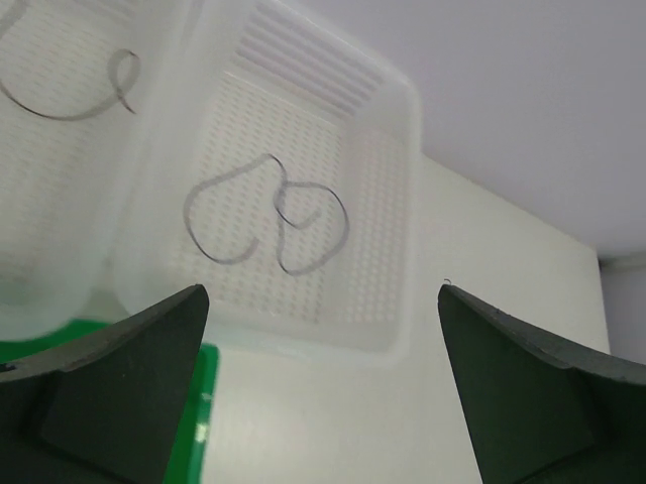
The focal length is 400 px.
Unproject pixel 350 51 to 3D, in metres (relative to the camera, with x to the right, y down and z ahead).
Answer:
(0.045, -0.224, 0.439)

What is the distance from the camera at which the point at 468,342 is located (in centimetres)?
11.7

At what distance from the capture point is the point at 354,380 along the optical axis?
1.493 ft

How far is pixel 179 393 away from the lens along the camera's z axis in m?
0.12

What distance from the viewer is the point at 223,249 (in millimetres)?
413

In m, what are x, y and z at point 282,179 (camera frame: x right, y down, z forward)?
(-0.035, -0.084, 0.472)

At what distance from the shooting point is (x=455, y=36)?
16.22 inches

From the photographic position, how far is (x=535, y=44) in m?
0.40

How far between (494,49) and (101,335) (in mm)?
473

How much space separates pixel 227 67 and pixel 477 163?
0.40 meters

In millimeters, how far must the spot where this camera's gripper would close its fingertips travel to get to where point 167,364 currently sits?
56

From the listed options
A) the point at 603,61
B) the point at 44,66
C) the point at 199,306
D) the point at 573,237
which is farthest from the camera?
the point at 573,237

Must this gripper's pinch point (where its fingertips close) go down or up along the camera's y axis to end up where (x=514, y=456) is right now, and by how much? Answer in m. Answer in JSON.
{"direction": "down", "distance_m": 0.030}

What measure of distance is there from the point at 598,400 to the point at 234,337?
282mm

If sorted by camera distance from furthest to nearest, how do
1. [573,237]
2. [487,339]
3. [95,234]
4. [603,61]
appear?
[573,237], [603,61], [95,234], [487,339]

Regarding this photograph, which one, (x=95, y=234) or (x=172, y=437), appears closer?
(x=172, y=437)

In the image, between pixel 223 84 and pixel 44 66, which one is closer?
pixel 44 66

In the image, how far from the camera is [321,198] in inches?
19.45

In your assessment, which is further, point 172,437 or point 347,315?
point 347,315

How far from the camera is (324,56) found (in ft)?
1.47

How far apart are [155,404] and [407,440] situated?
1.425 ft

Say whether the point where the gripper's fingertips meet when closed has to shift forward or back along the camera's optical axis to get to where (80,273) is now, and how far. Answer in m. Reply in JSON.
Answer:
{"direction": "forward", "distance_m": 0.124}

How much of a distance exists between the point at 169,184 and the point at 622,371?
14.49 inches

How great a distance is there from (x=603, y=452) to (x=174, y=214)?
0.38m

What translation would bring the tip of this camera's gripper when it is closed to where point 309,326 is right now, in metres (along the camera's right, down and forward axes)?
(-0.001, 0.067, 0.286)

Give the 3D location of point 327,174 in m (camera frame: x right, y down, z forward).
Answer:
(0.021, -0.098, 0.508)

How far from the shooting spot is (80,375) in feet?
0.25
